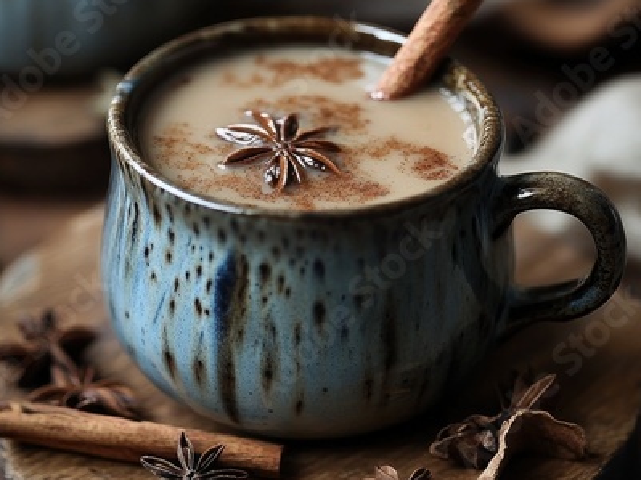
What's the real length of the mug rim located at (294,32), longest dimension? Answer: 90mm
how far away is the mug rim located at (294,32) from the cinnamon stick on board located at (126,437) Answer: 107mm
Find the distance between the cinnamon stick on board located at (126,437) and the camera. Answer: 477mm
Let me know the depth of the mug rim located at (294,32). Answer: 512mm
